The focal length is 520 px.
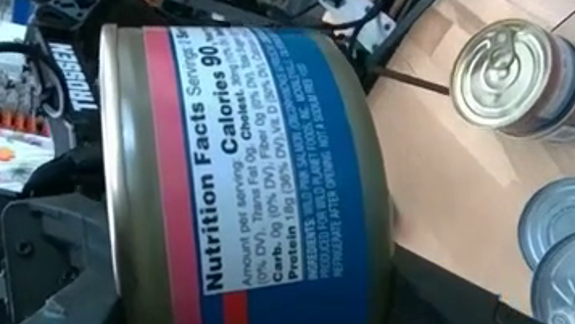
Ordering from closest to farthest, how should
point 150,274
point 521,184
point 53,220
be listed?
point 150,274, point 53,220, point 521,184

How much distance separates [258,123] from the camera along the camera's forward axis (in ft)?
0.281

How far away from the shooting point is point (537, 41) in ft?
1.319

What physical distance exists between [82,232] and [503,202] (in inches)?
17.27

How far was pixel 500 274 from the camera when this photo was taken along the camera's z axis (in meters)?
0.517

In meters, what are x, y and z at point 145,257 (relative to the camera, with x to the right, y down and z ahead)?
(-0.021, 0.014, 0.076)

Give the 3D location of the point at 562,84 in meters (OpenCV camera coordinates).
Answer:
(0.194, -0.055, 0.398)

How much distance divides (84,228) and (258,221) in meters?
0.092

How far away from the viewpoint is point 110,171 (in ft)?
0.260

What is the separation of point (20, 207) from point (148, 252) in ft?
0.359

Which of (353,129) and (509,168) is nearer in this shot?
(353,129)

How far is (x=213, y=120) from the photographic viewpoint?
0.084 metres

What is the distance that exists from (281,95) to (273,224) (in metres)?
0.022

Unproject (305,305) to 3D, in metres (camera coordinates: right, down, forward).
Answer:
(0.003, 0.023, 0.085)

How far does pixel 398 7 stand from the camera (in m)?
0.671

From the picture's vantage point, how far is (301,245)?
85mm

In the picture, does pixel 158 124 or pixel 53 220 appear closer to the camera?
pixel 158 124

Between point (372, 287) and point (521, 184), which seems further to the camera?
point (521, 184)

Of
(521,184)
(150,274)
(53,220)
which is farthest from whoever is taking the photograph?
(521,184)

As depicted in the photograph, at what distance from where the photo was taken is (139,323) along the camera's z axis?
0.072 meters

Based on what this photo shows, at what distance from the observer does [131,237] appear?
76mm
